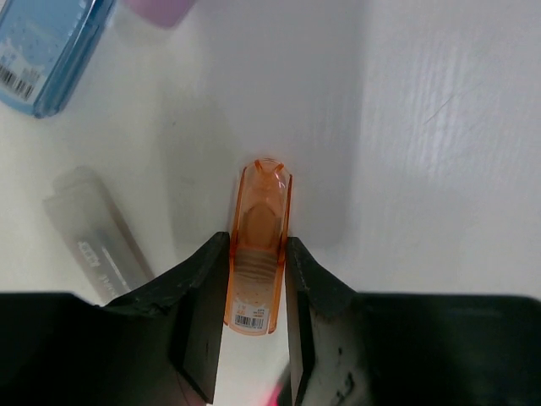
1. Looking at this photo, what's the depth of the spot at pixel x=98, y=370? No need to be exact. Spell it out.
Five centimetres.
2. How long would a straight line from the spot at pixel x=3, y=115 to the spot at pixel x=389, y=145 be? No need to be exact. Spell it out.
Fifteen centimetres.
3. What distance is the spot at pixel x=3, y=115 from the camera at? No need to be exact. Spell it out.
Thirteen centimetres.
